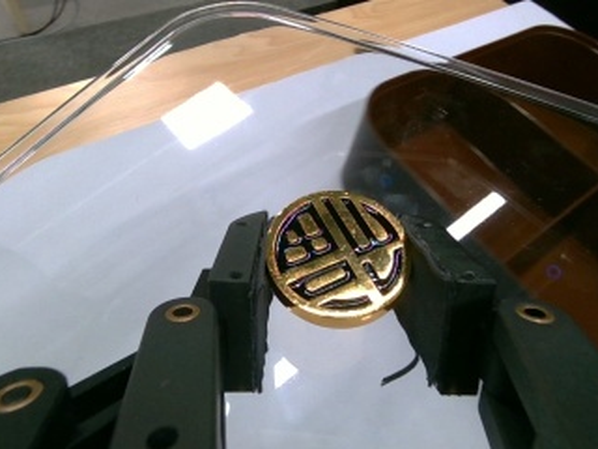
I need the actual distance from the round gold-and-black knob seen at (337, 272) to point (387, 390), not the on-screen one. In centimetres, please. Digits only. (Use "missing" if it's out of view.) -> 15.7
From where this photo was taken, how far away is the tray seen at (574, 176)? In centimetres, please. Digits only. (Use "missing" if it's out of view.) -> 27.6
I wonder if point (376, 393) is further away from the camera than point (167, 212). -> no
